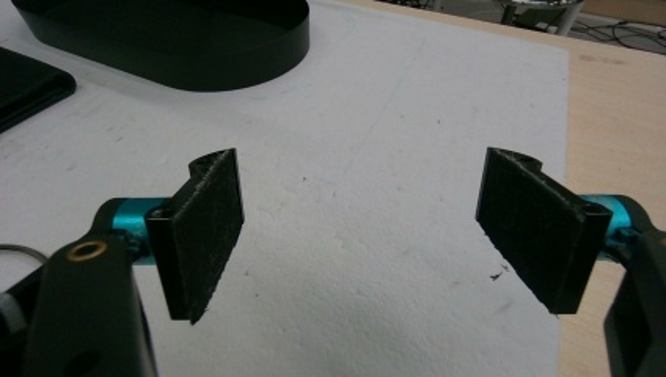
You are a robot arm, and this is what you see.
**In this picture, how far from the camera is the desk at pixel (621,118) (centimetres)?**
Depth: 24.6 centimetres.

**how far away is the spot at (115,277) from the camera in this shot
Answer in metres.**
0.060 metres.

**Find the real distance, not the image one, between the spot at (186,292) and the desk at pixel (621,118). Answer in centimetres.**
They're about 30.5 centimetres apart.

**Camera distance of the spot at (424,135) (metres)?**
Estimated at 0.228 metres.

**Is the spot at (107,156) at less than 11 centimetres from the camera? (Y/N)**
N.

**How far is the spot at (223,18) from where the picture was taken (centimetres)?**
Around 34.4 centimetres.

